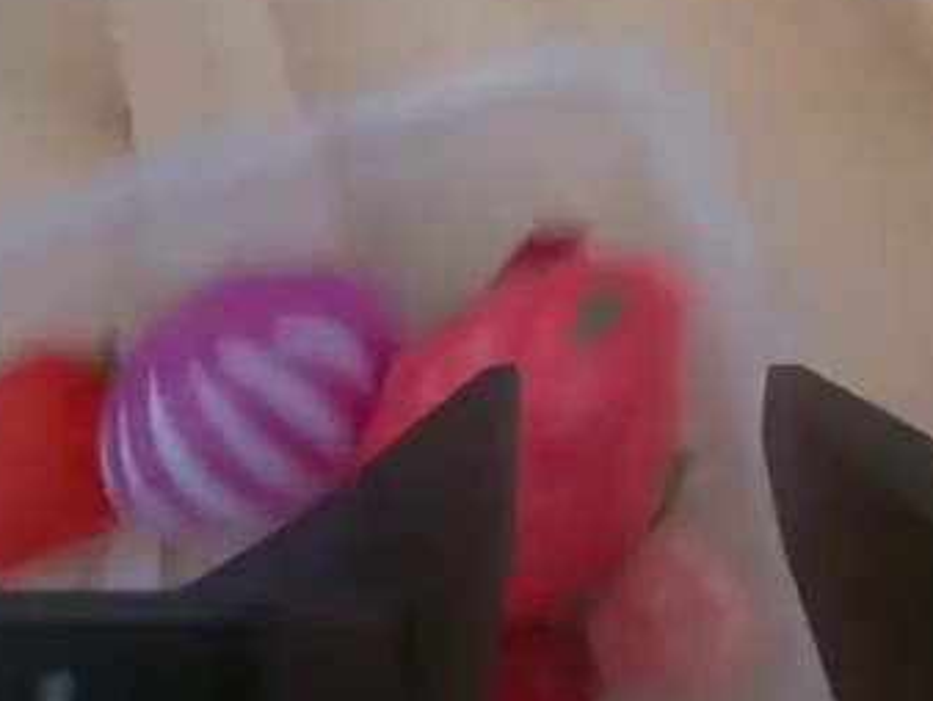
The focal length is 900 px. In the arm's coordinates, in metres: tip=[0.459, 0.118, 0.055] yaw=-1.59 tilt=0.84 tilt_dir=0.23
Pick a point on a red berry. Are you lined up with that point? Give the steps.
Red berry: at (20, 462)
Going straight down, the gripper lands at: (719, 486)
Error right in the image ≈ -0.141 m
Error up in the image ≈ 0.007 m
Image right, in the arm's axes = (cos(yaw), sin(yaw)) = (cos(-1.59), sin(-1.59)) = (-0.019, -1.000)
Image up, in the arm's axes = (-sin(yaw), cos(yaw)) = (1.000, -0.019)
Move = error right * image right + error up * image up = -0.141 * (-0.019, -1.000) + 0.007 * (1.000, -0.019) = (0.010, 0.141) m
New position = tip + move = (0.459, 0.118) + (0.010, 0.141) = (0.469, 0.259) m
Distance to move = sqrt(0.010^2 + 0.141^2) = 0.141 m
Lined up (within 0.02 m)? 0.141 >= 0.02, so no
